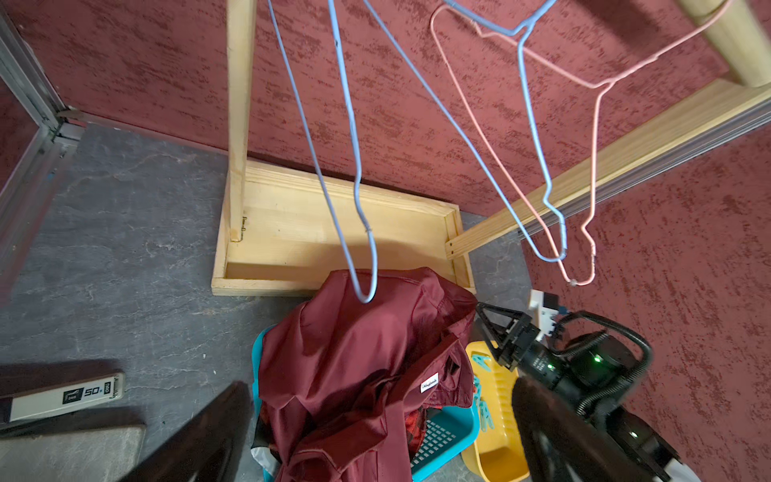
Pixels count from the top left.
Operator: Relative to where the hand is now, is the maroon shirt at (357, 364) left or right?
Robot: left
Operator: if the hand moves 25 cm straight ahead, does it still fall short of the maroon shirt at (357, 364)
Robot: no
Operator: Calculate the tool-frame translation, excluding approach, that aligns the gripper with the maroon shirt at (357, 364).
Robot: left: 3.5 cm; down: 22.7 cm
